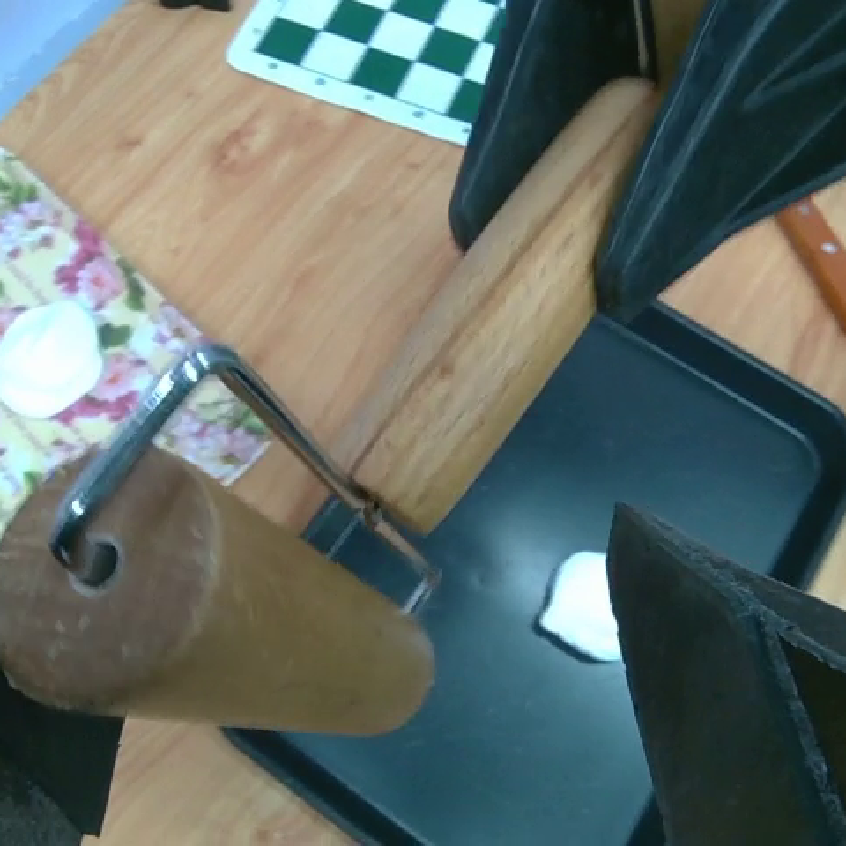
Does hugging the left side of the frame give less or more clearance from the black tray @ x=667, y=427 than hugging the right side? More
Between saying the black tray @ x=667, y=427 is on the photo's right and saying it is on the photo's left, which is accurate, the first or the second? The first
